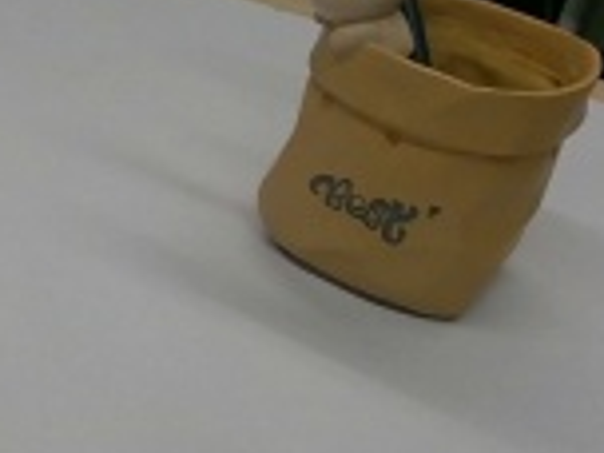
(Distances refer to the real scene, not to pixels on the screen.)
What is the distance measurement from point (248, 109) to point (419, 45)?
13.0 cm

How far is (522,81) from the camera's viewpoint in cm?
28.7

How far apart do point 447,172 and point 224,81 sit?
0.173m

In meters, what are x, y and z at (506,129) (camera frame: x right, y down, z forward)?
(0.051, -0.025, 0.241)

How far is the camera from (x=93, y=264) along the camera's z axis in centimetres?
26.8

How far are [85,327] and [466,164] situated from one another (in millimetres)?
115

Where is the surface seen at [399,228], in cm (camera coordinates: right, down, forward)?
(2.6, 0.1, 26.0)

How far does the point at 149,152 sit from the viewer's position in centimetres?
33.3

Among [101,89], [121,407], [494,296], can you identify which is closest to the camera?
[121,407]

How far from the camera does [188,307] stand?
0.851 ft

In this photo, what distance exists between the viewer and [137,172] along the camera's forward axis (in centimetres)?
31.9

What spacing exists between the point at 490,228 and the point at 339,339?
5.3cm

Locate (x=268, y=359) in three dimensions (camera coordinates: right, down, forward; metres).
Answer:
(-0.010, 0.038, 0.248)

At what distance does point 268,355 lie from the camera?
250 millimetres

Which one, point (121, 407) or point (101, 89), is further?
point (101, 89)

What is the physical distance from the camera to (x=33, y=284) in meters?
0.254

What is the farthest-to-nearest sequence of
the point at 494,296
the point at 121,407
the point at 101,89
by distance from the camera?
the point at 101,89 > the point at 494,296 > the point at 121,407

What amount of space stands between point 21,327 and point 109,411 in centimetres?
4.1

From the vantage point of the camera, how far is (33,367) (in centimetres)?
22.5

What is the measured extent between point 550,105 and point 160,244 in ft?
0.401

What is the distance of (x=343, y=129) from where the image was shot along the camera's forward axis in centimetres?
25.7
